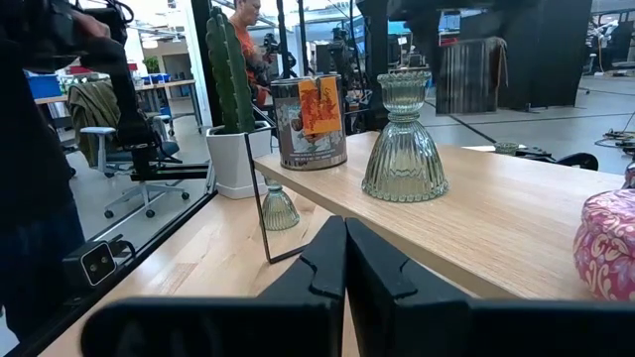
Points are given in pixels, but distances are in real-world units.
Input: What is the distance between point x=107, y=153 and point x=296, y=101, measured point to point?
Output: About 2189 millimetres
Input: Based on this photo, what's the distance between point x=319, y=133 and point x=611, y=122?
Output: About 4988 millimetres
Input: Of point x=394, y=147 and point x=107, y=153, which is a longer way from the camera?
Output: Point x=107, y=153
